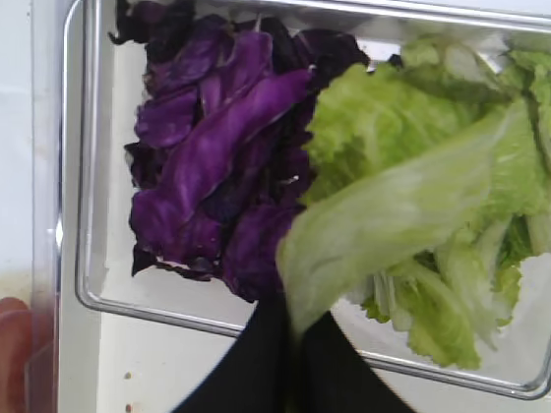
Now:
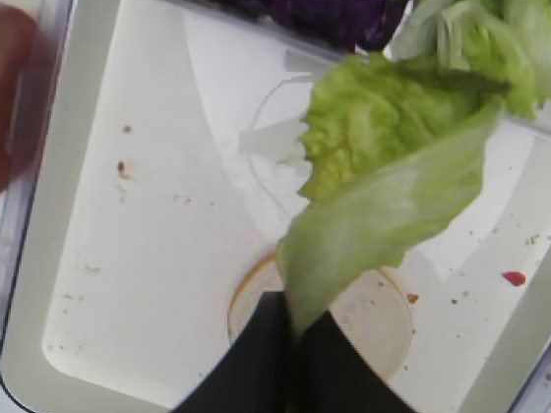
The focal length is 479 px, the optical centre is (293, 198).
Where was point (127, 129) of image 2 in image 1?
[128, 376]
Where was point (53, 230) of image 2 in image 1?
out of view
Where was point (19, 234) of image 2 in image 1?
out of view
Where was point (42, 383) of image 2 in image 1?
out of view
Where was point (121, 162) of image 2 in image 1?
[128, 405]
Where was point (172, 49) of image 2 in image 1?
[154, 304]
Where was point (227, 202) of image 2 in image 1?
out of view
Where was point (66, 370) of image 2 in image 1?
out of view
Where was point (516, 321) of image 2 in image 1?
out of view
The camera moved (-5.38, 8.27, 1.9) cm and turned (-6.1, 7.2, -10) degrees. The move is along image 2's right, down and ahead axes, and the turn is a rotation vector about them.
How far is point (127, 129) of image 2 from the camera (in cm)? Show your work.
Same point in image 1: (128, 376)
Lens distortion: small
With the camera's turn undone = (128, 376) rotated by (6.1, -7.2, 10) degrees = (38, 291)
Disparity in y = 291 - 129 = 162 px
Pixels from centre = 291 - 198 = 93 px
Depth = (focal length * move down - pixels from centre * move ahead) / disparity = (479 * 8.27 - 93 * 1.9) / 162 = (3961.33 - 176.7) / 162 = 3784.63 / 162 = 23.4 cm
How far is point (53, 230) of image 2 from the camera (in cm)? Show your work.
Same point in image 1: out of view, so can't triangulate
Estimated depth ≈ 24.6 cm
